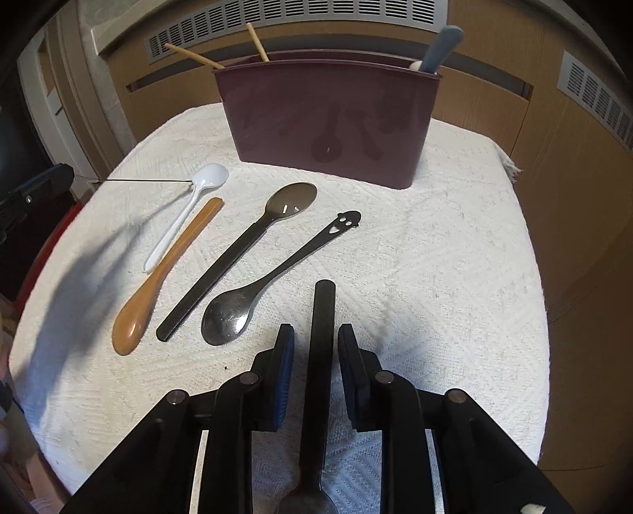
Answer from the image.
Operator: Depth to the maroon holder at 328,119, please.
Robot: Approximately 6.4 in.
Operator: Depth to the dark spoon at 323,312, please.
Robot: Approximately 5.2 in.
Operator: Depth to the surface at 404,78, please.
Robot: Approximately 4.5 in.
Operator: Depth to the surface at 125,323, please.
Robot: Approximately 5.0 in.
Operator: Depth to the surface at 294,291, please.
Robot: Approximately 5.7 in.
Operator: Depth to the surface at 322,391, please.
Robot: Approximately 4.2 in.
